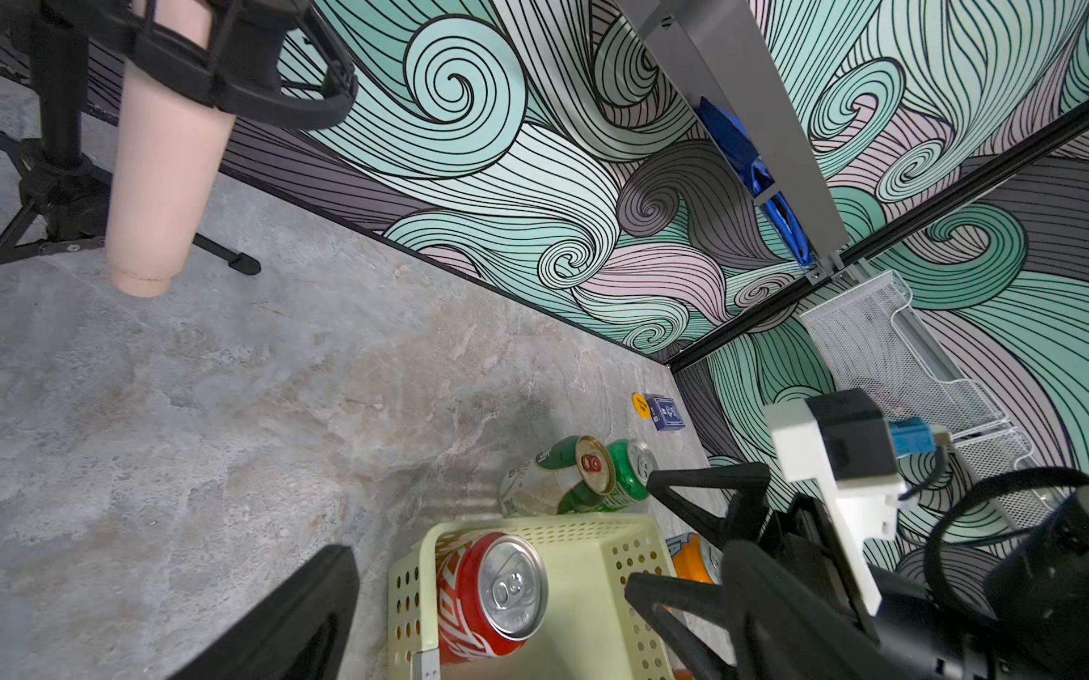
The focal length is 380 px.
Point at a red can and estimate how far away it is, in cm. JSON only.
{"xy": [493, 582], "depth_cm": 23.2}
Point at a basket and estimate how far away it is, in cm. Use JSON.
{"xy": [595, 641], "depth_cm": 39.6}
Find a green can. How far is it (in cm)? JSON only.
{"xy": [629, 451], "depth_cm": 41.1}
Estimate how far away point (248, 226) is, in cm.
36.6
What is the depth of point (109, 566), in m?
0.210
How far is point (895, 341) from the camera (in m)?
0.632
